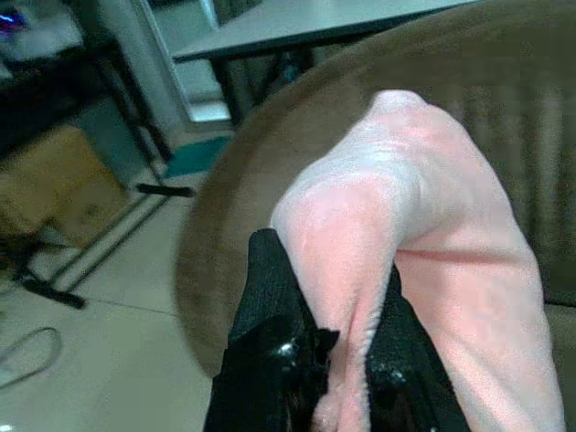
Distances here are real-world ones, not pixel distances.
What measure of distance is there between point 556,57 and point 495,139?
0.104 m

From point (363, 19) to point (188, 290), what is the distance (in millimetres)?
498

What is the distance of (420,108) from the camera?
6.63 inches

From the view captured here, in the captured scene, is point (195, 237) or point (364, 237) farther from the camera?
point (195, 237)

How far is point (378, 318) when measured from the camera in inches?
2.42

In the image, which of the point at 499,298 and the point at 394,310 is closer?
the point at 394,310

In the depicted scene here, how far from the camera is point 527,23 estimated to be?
0.432m

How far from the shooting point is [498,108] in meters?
0.440

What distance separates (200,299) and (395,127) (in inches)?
12.90

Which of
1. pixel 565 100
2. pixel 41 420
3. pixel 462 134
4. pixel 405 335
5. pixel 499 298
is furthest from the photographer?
pixel 41 420

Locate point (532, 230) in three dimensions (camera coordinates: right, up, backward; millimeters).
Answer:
(303, -18, -462)

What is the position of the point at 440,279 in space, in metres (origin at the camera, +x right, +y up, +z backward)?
(0.049, -0.021, -0.120)

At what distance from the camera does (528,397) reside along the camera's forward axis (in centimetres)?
10.5

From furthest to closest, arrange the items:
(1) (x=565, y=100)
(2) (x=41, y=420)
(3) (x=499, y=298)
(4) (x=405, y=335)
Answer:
(2) (x=41, y=420)
(1) (x=565, y=100)
(3) (x=499, y=298)
(4) (x=405, y=335)

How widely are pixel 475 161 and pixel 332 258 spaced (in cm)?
11.8

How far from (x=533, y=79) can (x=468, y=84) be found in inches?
2.65

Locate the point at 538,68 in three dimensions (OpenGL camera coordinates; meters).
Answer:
(0.285, 0.168, -0.425)

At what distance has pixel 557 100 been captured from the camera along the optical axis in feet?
1.386

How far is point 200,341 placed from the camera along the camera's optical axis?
1.402 feet

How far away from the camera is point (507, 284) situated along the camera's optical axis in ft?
0.411

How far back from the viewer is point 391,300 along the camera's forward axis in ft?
0.218

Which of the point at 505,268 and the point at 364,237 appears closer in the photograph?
the point at 364,237

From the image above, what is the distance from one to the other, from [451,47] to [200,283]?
1.350 ft
